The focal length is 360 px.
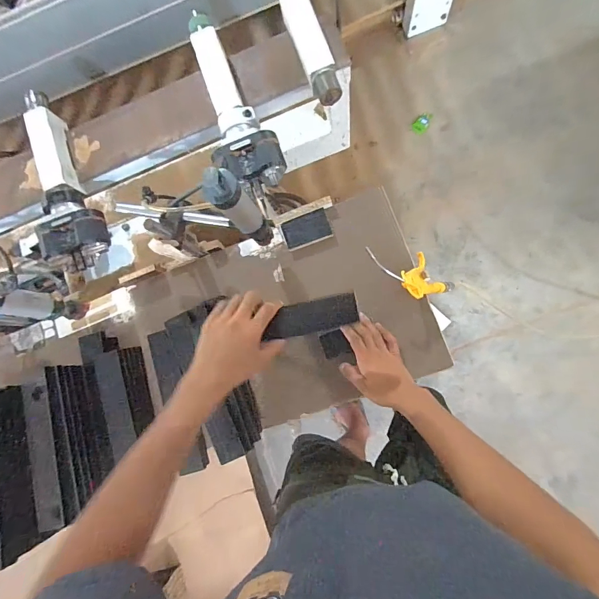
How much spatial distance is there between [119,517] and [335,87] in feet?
2.641

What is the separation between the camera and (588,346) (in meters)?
1.381

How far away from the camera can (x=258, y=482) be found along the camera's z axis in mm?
1520

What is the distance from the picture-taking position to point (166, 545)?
1363mm

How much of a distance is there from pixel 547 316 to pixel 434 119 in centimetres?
91.1

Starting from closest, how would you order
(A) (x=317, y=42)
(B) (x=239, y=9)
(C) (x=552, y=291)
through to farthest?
(A) (x=317, y=42) < (B) (x=239, y=9) < (C) (x=552, y=291)

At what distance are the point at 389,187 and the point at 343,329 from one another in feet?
3.821

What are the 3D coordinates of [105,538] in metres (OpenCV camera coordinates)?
(-0.209, 0.257, 0.385)

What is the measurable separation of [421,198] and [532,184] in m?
0.432

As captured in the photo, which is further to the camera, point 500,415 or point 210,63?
point 500,415

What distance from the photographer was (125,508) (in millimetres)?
410

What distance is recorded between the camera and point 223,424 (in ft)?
2.107

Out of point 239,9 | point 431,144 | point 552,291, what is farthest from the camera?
point 431,144

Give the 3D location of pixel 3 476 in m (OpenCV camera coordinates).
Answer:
(-0.501, 0.300, 0.605)

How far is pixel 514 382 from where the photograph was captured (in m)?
1.466

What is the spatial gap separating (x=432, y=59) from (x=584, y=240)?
3.146ft

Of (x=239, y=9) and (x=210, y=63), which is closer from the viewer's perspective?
(x=210, y=63)

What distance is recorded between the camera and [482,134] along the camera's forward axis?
147.0 centimetres

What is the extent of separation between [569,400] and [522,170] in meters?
0.960

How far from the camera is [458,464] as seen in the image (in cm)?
48.9

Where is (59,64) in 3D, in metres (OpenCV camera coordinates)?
(-0.994, -0.973, 1.482)

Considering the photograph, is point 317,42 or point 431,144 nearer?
point 317,42

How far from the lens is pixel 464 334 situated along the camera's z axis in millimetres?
1488
